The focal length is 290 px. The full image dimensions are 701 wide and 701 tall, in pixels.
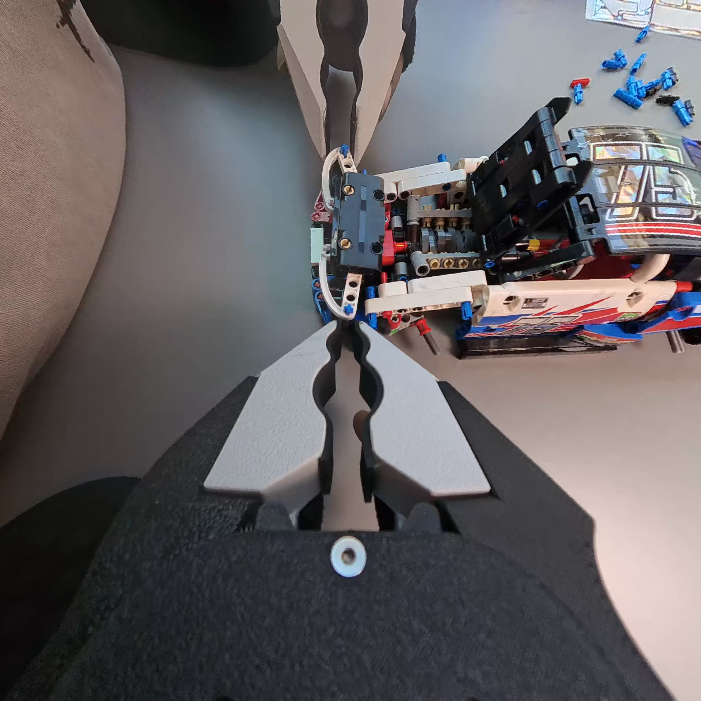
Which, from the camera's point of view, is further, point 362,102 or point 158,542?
point 362,102

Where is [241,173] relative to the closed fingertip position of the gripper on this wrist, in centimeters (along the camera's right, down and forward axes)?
(-8.1, -11.7, 6.6)

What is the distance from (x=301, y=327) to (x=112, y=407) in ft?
0.384

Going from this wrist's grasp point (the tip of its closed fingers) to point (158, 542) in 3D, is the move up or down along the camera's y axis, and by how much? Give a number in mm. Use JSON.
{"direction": "down", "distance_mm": 50}

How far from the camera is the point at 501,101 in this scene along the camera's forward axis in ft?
0.813

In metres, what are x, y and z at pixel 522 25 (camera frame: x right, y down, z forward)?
(0.162, -0.305, 0.276)

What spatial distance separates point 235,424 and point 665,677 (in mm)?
236

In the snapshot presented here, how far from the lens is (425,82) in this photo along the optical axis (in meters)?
0.252

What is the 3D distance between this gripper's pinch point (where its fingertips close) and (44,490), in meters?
0.185

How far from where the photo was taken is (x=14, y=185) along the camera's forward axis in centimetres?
14.7

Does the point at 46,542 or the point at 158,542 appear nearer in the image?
the point at 158,542

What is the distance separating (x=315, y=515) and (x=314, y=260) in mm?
140

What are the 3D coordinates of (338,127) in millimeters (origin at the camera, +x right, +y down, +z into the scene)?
(-10, -175, 232)

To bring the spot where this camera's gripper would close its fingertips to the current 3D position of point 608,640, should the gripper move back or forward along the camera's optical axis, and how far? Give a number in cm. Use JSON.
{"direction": "back", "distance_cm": 10.9}

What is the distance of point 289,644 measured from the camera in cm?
4.1

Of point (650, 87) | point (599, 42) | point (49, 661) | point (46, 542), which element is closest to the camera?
point (49, 661)

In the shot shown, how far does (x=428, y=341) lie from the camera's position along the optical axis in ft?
0.562

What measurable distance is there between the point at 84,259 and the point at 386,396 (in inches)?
8.50

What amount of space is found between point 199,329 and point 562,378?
0.228 m

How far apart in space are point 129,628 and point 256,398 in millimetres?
52

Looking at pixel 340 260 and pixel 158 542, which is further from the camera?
pixel 340 260

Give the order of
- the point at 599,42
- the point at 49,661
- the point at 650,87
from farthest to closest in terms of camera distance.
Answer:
the point at 599,42 → the point at 650,87 → the point at 49,661

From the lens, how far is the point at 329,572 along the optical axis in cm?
4.8

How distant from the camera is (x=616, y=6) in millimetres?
284

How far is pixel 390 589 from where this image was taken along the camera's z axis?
0.150 ft

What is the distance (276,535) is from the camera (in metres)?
0.052

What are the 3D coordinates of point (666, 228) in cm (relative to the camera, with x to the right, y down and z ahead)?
(13.9, -5.4, 13.0)
